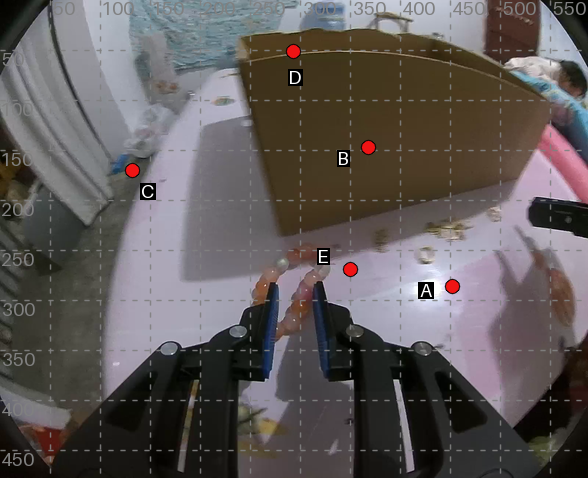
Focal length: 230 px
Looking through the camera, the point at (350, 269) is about 14 centimeters away.
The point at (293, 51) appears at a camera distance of 21 centimeters.
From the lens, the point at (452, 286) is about 12 centimeters away.
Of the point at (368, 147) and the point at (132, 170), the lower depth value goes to the point at (368, 147).
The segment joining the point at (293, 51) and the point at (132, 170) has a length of 140 centimeters.
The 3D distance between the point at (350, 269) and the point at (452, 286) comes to 7 centimeters.
